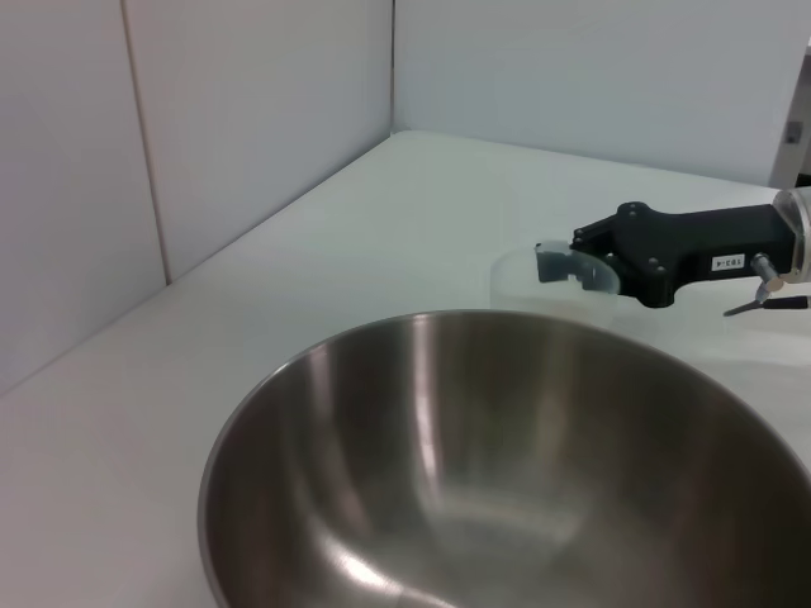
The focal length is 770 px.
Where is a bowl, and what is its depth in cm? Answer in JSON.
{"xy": [507, 470], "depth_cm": 38.5}
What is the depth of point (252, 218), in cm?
64.4
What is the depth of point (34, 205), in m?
0.440
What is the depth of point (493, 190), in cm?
72.1
